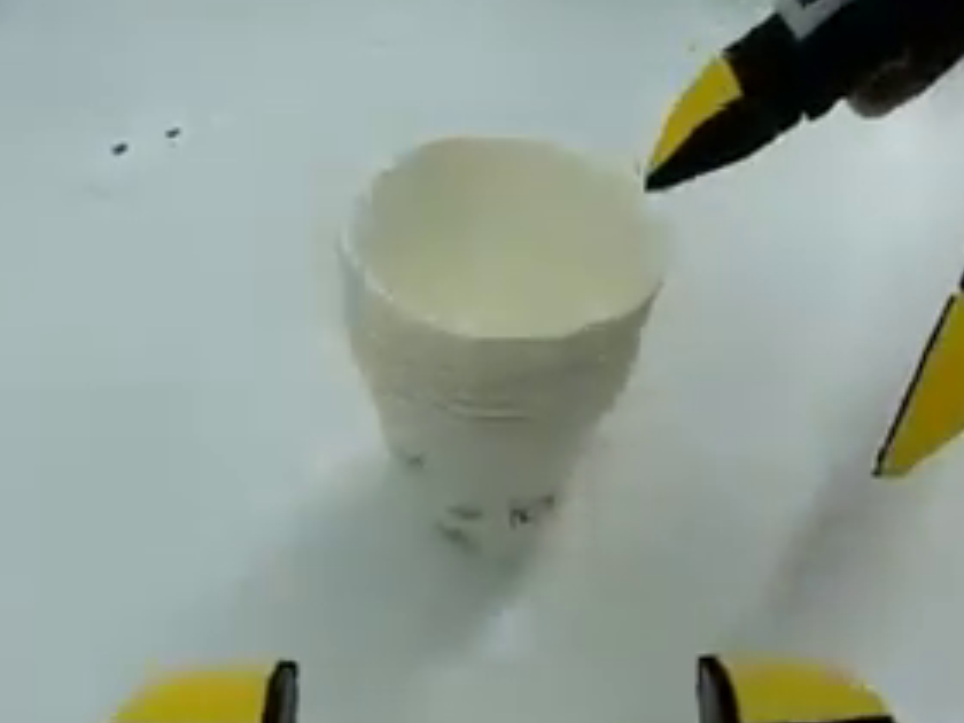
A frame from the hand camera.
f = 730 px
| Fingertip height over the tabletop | 93 mm. |
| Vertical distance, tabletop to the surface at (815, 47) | 143 mm. |
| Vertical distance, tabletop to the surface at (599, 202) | 116 mm. |
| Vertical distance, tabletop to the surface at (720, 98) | 118 mm. |
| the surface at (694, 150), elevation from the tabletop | 99 mm. |
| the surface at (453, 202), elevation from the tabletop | 111 mm. |
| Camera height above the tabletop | 217 mm. |
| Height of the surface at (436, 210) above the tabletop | 111 mm. |
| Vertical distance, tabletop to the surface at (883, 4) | 163 mm. |
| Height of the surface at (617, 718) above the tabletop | 0 mm. |
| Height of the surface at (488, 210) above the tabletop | 110 mm. |
